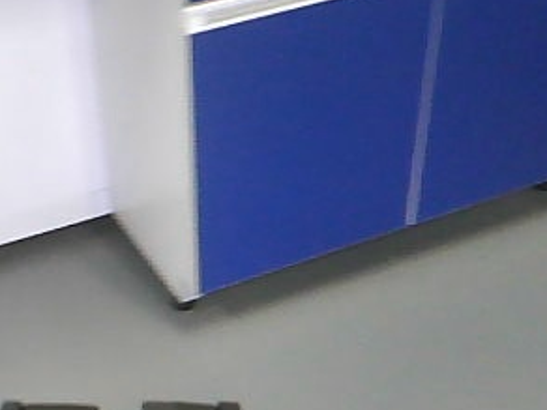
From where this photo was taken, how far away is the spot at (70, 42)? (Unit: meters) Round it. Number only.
1.38
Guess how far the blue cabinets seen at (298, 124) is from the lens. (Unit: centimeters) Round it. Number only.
128
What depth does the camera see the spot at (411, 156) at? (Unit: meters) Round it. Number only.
1.43
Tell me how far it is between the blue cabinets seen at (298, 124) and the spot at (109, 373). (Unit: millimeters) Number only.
465
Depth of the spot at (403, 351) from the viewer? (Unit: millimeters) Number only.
1431
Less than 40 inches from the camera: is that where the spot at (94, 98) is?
no
